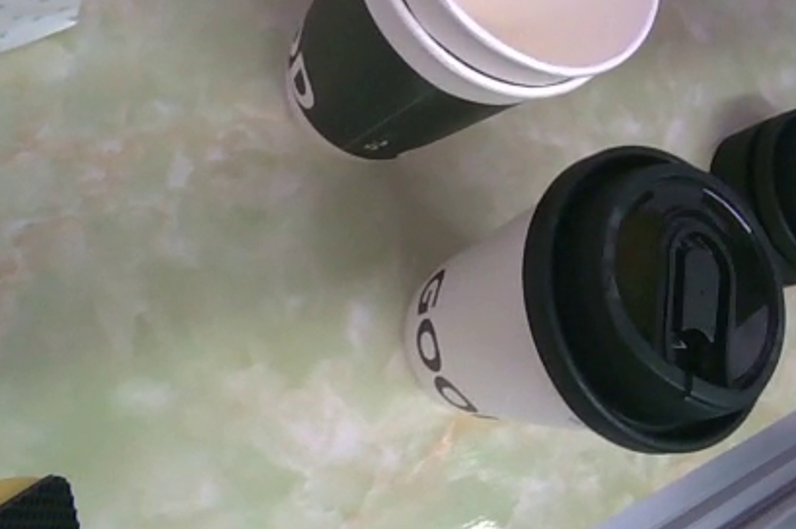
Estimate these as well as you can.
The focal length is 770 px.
<question>Splitting the photo down the middle, which half would be wrong to throw away if the round black lid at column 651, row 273 is needed, left or right?</question>
<answer>right</answer>
<question>A stop to keep the round black lid from being shoved away by the gripper should go on which side of the round black lid, right or left, in the camera's view?</question>
<answer>right</answer>
